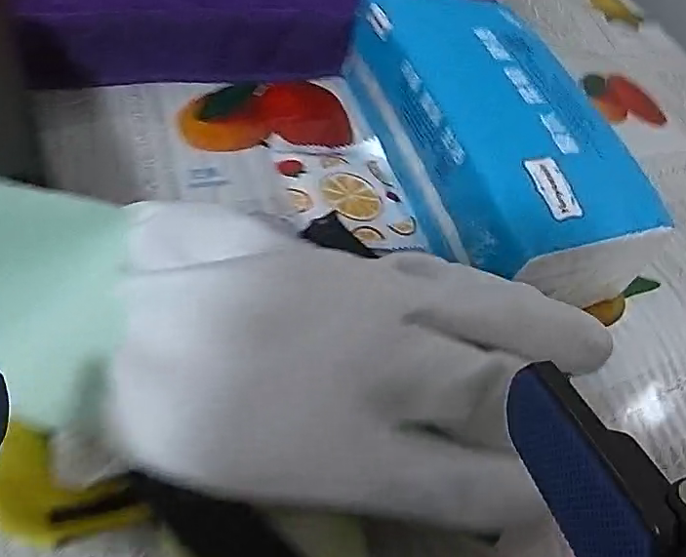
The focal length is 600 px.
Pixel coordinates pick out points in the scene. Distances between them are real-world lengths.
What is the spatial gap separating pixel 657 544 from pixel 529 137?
17.7 cm

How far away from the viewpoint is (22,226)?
0.14 m

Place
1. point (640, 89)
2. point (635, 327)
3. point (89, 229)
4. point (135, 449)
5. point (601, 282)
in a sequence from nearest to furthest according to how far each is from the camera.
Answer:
point (135, 449) → point (89, 229) → point (601, 282) → point (635, 327) → point (640, 89)

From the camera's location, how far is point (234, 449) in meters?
0.13

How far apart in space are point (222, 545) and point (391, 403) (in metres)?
0.06

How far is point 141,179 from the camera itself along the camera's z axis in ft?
0.78

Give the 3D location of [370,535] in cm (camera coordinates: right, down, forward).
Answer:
(1.1, 8.3, 18.1)

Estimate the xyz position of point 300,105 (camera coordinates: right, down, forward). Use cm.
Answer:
(-2.0, -8.5, 28.7)

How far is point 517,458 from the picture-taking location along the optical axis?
0.470 feet

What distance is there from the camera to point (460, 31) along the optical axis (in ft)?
0.82

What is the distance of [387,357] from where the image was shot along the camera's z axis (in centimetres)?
13.5

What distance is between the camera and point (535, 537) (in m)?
0.19

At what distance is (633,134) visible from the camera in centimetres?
34.9

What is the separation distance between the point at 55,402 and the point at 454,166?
160mm

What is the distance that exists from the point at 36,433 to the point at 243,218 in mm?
89

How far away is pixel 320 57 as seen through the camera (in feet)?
0.95

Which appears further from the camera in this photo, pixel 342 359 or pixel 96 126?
pixel 96 126

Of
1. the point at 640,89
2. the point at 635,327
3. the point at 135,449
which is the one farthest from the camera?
the point at 640,89

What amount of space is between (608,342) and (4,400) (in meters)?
0.15

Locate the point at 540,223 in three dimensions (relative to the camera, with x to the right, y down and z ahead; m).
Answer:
(0.068, -0.017, 0.197)

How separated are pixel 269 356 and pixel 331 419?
21 mm

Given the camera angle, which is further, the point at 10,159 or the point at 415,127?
the point at 415,127

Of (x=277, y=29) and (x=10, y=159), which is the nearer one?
(x=10, y=159)
